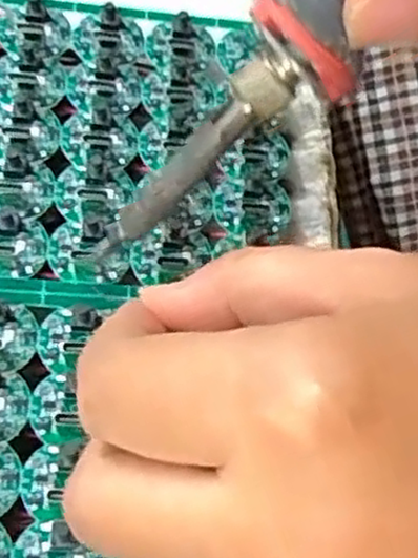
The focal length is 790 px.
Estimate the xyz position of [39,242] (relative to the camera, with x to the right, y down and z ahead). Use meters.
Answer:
(-0.045, -0.009, 0.214)

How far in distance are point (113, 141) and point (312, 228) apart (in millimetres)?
63

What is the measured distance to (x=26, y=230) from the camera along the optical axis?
21.5 centimetres

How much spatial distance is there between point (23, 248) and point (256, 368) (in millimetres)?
111

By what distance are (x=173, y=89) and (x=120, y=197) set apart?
0.04 m

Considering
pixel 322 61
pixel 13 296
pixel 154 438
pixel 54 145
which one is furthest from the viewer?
pixel 54 145

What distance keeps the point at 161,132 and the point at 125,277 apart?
1.91 inches

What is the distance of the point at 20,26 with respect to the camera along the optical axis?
0.807ft

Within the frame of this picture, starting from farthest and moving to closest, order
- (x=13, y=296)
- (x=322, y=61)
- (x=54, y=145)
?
(x=54, y=145) → (x=13, y=296) → (x=322, y=61)

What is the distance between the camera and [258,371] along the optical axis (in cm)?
11.9

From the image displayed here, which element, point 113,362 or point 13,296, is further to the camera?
point 13,296

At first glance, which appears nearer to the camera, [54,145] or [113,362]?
[113,362]

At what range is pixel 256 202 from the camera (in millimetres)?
226

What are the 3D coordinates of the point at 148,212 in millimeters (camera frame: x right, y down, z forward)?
(-14, -15, 190)

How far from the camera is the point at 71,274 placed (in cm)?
21.1

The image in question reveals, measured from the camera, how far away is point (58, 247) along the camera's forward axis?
0.703ft

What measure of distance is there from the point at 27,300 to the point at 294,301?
80 millimetres

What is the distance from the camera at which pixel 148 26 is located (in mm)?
255

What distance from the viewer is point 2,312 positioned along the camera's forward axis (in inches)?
7.98

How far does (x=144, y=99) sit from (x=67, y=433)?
0.341 feet

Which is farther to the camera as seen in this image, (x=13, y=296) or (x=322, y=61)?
(x=13, y=296)

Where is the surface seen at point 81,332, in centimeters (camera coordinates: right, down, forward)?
(-3.3, 1.4, 20.3)

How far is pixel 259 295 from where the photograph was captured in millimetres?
163
